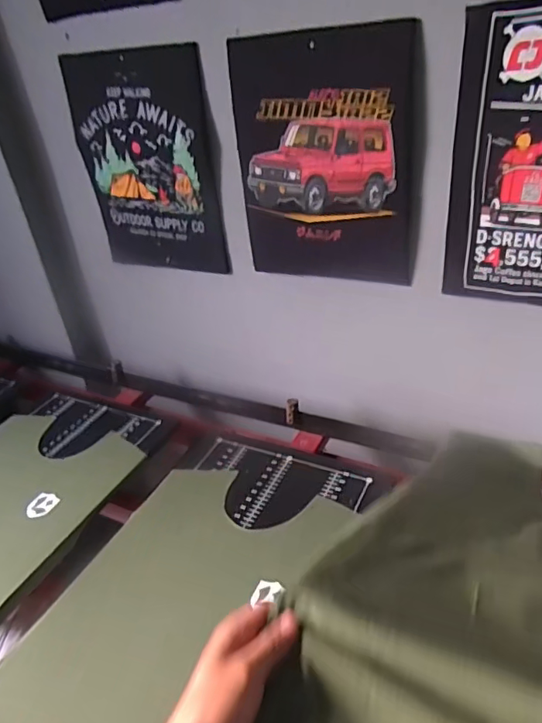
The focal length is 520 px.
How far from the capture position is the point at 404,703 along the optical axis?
36.5 centimetres

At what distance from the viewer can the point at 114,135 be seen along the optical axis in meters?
0.979

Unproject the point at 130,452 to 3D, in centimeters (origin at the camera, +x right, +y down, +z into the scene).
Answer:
(-28.1, 18.2, 104.0)

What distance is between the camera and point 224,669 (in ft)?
1.236

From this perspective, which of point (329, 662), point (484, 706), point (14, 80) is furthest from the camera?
point (14, 80)

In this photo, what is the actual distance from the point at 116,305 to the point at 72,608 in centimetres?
75.0

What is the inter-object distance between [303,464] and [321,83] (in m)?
0.636

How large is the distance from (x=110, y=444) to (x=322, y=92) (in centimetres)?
76.8

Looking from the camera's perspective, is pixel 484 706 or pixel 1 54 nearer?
pixel 484 706

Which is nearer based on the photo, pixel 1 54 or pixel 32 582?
pixel 32 582

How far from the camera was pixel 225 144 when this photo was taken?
91.9 centimetres

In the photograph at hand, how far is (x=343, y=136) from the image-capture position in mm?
799

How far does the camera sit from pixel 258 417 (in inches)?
44.24

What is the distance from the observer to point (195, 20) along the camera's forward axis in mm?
825

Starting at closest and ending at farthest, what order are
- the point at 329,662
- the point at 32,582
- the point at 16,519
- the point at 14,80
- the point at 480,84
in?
the point at 329,662
the point at 480,84
the point at 32,582
the point at 16,519
the point at 14,80

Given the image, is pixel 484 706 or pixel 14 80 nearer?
pixel 484 706

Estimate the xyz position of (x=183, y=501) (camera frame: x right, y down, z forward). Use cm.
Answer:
(-15.4, 24.6, 91.1)

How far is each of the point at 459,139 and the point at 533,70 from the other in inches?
4.49

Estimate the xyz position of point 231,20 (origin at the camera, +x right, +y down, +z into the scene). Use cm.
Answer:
(-6.1, -53.2, 81.0)

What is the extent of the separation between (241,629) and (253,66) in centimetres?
78.0

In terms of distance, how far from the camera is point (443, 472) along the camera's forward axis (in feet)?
2.380

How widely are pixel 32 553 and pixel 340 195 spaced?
77.9cm

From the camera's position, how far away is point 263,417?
111.6 centimetres
